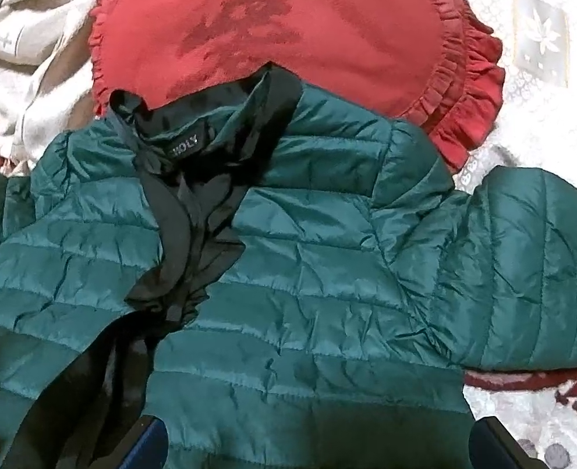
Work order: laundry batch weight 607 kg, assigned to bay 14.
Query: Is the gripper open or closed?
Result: The gripper is open, with its two tips far apart.
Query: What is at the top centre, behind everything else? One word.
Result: Cushion
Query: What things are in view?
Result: A teal quilted jacket with black trim, a red ruffled cushion and white patterned fabric are in view, with dark gripper tips at the bottom edge.
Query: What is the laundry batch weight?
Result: 607 kg
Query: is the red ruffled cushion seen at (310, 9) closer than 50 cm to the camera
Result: yes
